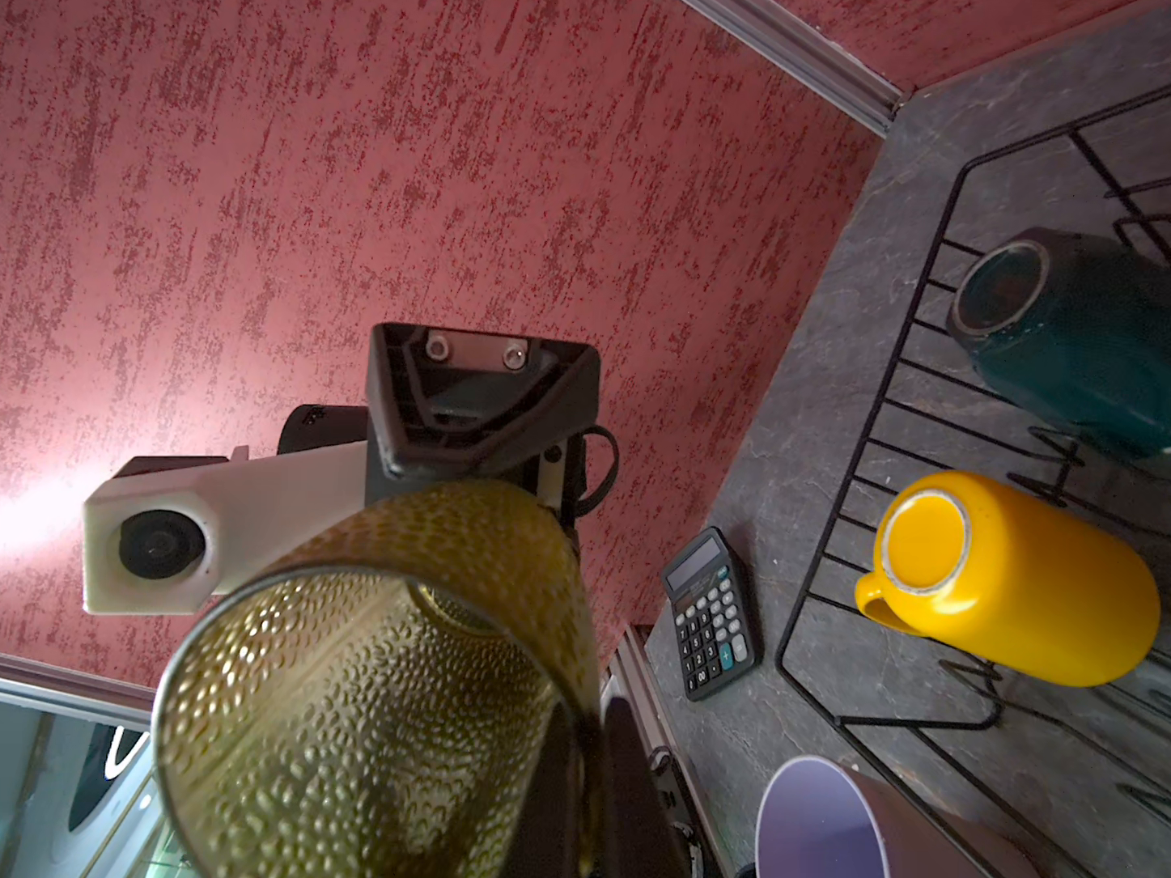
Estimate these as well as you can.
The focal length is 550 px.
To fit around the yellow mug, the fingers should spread 7.4 centimeters.
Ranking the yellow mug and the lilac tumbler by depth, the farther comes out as the lilac tumbler.
